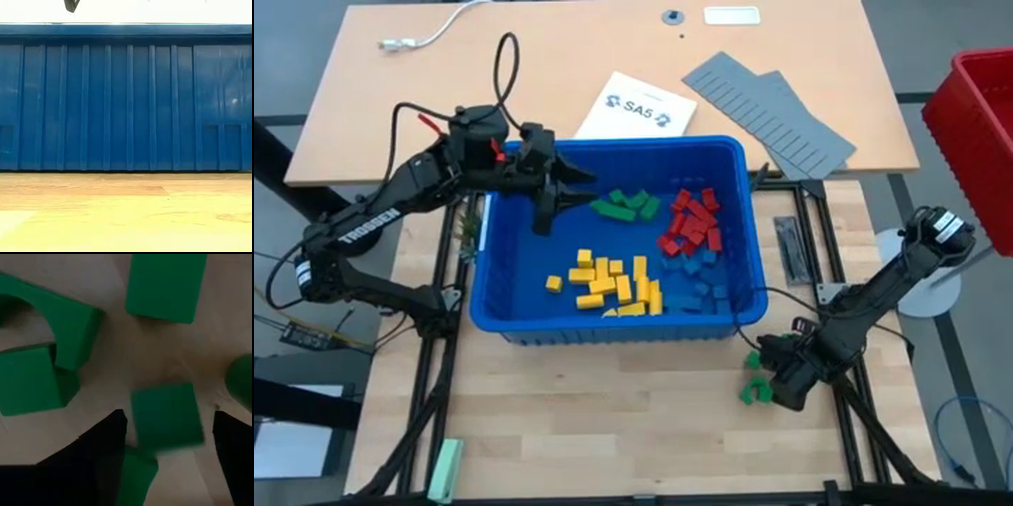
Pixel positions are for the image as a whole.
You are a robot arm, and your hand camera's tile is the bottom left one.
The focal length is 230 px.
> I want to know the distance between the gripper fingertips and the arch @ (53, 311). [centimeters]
7.1 cm
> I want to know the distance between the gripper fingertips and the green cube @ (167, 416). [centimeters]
0.4 cm
